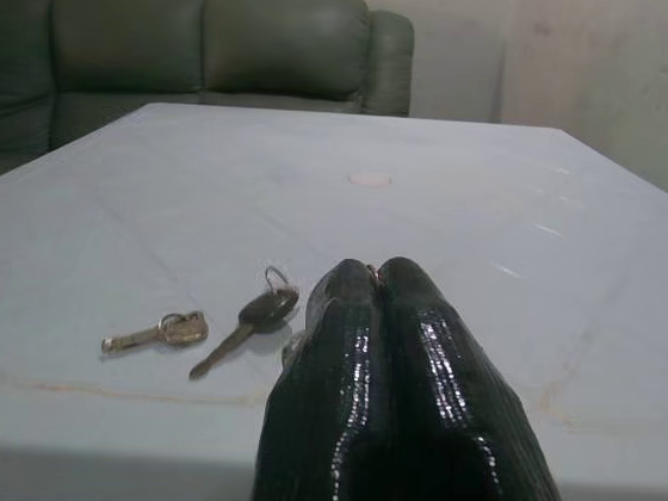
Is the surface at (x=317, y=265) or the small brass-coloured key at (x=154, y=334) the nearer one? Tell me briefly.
Going with the small brass-coloured key at (x=154, y=334).
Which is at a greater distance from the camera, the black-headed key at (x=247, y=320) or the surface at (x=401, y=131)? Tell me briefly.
the surface at (x=401, y=131)
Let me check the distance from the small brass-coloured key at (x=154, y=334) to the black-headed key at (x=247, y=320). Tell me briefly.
53 mm
